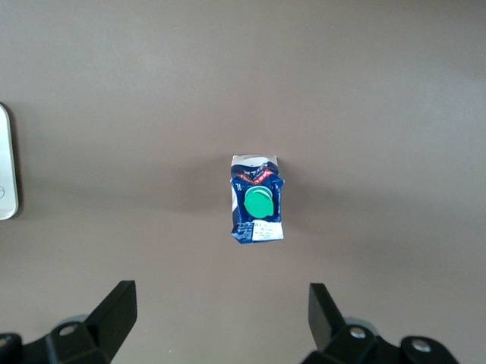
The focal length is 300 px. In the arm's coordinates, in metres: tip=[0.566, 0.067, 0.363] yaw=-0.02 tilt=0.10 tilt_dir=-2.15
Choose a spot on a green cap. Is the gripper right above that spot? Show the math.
Green cap: pixel (259, 202)
Going straight down, the gripper lands at: (241, 205)
Gap right in the picture ≈ 0.020 m
Gap up in the picture ≈ 0.007 m
Picture right, in the arm's axes = (cos(yaw), sin(yaw)) = (cos(-0.02), sin(-0.02)) = (1.000, -0.020)
Picture up, in the arm's axes = (-sin(yaw), cos(yaw)) = (0.020, 1.000)
Move = gap right × picture right + gap up × picture up = 0.020 × (1.000, -0.020) + 0.007 × (0.020, 1.000) = (0.020, 0.007) m
New position = tip + move = (0.566, 0.067) + (0.020, 0.007) = (0.586, 0.074) m
Distance to move = √(0.020² + 0.007²) = 0.021 m
Lined up (within 0.02 m)? 0.021 ≥ 0.02, so no
